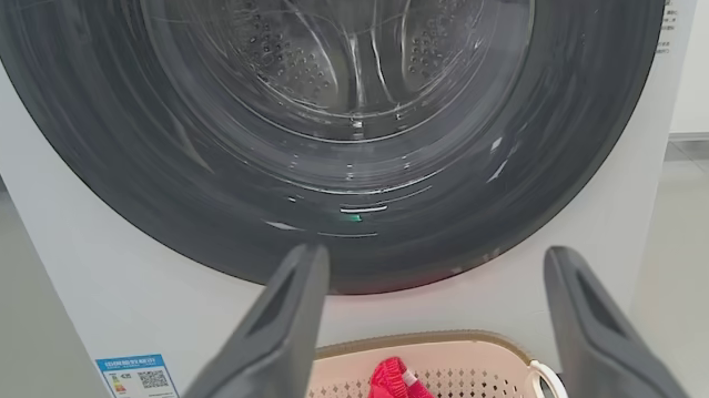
For this image, determine the depth of the surface at <335, 204>.
[1] 48 cm
[2] 29 cm
[3] 17 cm
[4] 10 cm
1
How far away from the viewer does the surface at <132, 281> sit?
[1] 31 cm
[2] 55 cm
2
I want the one farther from the camera, the surface at <461, 367> or the surface at <477, 106>.
[1] the surface at <477, 106>
[2] the surface at <461, 367>
2
Would you say the surface at <87, 390> lies more than 200 cm from where the camera is?
[1] No
[2] Yes
1
For this image, determine the depth of the surface at <494, 32>.
[1] 45 cm
[2] 76 cm
1
Find out if the surface at <437, 136> is farther than 100 cm from the camera
[1] Yes
[2] No
2
